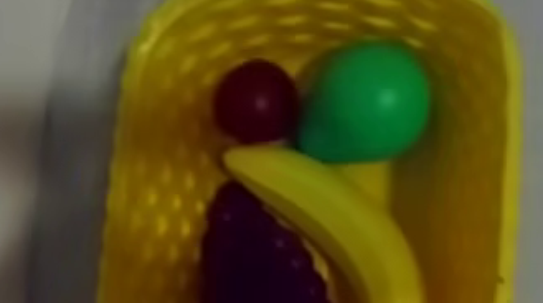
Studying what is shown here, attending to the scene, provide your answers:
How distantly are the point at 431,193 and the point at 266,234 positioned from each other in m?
0.095

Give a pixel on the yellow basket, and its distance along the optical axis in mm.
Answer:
[139,208], 303 mm

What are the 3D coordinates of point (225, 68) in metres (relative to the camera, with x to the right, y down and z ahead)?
(-0.026, -0.047, 0.356)

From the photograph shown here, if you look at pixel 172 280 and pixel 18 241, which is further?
pixel 18 241

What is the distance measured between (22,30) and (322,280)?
23.5 centimetres

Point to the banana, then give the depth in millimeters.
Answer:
(354, 233), 331 millimeters

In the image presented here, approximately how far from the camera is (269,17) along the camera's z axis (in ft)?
1.089

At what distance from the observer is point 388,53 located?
0.334 meters

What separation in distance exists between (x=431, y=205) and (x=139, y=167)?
16.1cm

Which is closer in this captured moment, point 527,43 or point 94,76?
point 527,43

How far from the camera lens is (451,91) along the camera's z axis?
12.77 inches

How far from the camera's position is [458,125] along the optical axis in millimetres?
323

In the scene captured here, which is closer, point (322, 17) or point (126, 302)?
point (126, 302)

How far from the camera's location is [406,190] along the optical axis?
1.202 ft

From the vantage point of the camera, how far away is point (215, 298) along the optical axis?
348mm

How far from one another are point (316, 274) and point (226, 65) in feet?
0.412

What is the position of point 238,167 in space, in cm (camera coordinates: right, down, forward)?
(-1.8, 0.9, 35.9)

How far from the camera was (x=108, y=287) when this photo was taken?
27.6cm

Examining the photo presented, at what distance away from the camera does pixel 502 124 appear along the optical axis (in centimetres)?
27.8
